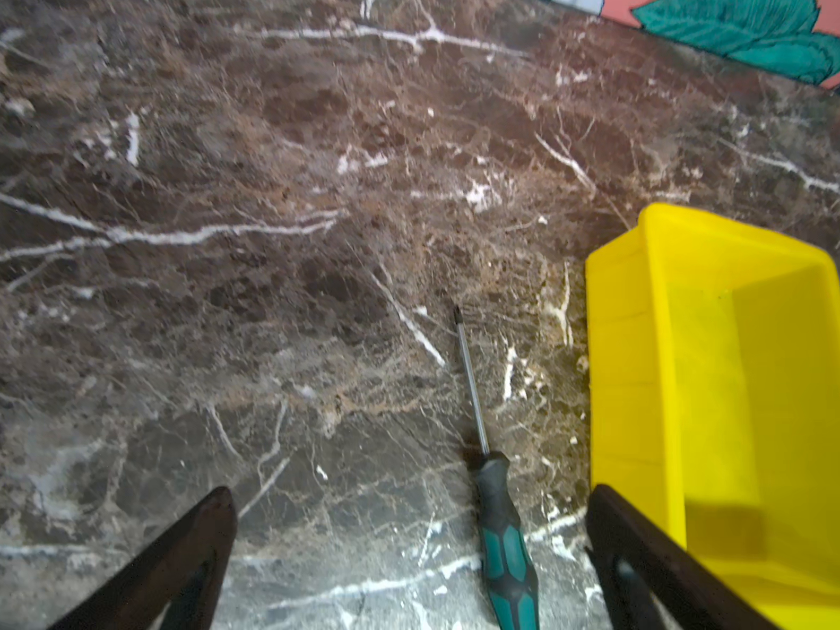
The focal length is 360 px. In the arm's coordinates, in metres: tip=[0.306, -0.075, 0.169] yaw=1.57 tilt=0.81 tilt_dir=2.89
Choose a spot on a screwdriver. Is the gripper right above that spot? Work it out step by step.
Screwdriver: pixel (501, 538)
Spot straight below the gripper: (354, 458)
Offset right in the image ≈ 0.090 m
Offset up in the image ≈ -0.044 m
Image right, in the arm's axes = (cos(yaw), sin(yaw)) = (cos(1.57), sin(1.57)) = (0.001, 1.000)
Image up, in the arm's axes = (-sin(yaw), cos(yaw)) = (-1.000, 0.001)
Move = offset right * image right + offset up * image up = 0.090 * (0.001, 1.000) + (-0.044) * (-1.000, 0.001) = (0.044, 0.090) m
Target = tip + move = (0.306, -0.075) + (0.044, 0.090) = (0.350, 0.015) m
Length of the move = sqrt(0.044^2 + 0.090^2) = 0.100 m
Lined up (within 0.02 m)? 0.100 >= 0.02, so no
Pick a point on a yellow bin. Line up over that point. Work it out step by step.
Yellow bin: pixel (621, 379)
Spot straight below the gripper: (354, 458)
Offset right in the image ≈ 0.181 m
Offset up in the image ≈ 0.047 m
Image right, in the arm's axes = (cos(yaw), sin(yaw)) = (cos(1.57), sin(1.57)) = (0.001, 1.000)
Image up, in the arm's axes = (-sin(yaw), cos(yaw)) = (-1.000, 0.001)
Move = offset right * image right + offset up * image up = 0.181 * (0.001, 1.000) + 0.047 * (-1.000, 0.001) = (-0.047, 0.181) m
Target = tip + move = (0.306, -0.075) + (-0.047, 0.181) = (0.259, 0.106) m
Length of the move = sqrt((-0.047)^2 + 0.181^2) = 0.187 m
Lined up to begin with (within 0.02 m)? 0.187 >= 0.02, so no
